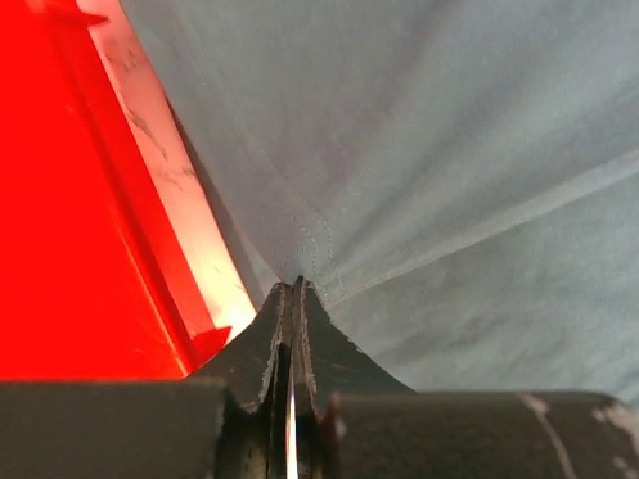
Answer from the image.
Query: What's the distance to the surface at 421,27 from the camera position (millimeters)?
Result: roughly 204 millimeters
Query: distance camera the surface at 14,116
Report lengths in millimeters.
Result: roughly 148 millimeters
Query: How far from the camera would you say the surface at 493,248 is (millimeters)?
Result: roughly 233 millimeters
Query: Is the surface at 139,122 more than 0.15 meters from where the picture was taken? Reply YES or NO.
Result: YES
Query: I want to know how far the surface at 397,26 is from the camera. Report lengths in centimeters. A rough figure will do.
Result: roughly 20 centimeters
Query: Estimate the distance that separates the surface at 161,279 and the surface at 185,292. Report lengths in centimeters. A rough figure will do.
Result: roughly 5 centimeters
